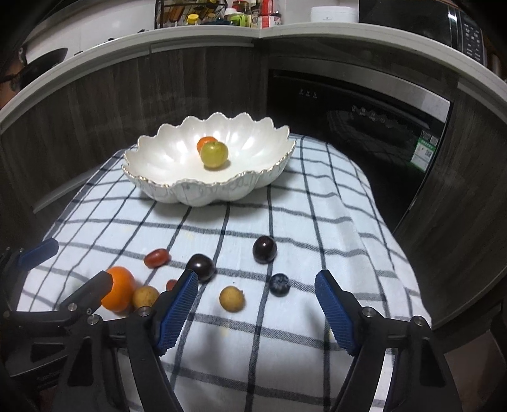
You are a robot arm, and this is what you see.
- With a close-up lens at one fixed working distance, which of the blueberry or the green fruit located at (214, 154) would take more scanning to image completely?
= the green fruit
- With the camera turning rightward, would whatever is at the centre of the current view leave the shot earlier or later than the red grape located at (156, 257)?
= later
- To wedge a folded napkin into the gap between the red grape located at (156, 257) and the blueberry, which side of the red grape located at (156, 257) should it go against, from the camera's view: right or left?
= right
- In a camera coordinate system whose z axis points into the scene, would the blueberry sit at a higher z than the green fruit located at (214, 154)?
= no
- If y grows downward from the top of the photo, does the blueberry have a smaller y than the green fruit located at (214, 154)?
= no
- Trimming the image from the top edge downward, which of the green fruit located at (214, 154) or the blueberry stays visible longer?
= the blueberry
